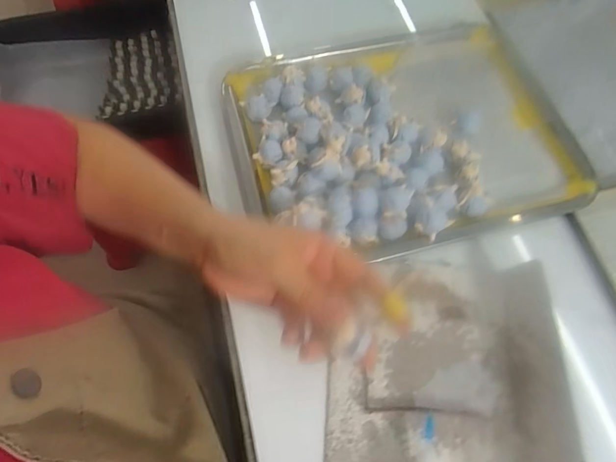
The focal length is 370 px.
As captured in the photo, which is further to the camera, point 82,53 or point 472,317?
point 82,53

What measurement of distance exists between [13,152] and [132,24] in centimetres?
77.9

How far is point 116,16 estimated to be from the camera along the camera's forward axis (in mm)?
858

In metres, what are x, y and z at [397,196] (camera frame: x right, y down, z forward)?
(0.081, -0.031, 0.337)

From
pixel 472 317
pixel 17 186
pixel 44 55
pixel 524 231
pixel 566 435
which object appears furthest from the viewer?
pixel 44 55

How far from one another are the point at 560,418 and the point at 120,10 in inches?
42.20

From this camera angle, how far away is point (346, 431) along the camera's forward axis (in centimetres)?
29.6

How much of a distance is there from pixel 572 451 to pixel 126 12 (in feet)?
3.53

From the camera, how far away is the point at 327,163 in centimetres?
34.7

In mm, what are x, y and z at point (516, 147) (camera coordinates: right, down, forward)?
(228, -91, 403)

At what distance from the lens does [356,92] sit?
1.308 feet

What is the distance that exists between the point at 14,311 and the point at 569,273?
44.3cm

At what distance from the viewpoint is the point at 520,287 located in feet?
1.05

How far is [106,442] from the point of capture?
200mm

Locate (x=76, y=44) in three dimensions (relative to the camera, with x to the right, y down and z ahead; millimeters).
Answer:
(-530, -427, 842)

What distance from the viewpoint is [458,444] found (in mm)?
296

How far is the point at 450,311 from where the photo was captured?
1.089ft

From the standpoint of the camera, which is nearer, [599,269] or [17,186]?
[17,186]

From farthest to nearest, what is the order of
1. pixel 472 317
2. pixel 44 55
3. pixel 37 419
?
pixel 44 55
pixel 472 317
pixel 37 419

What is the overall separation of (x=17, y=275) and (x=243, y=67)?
1.039ft

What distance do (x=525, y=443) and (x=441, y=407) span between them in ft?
0.21

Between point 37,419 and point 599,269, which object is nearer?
point 37,419

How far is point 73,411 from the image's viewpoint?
0.618ft
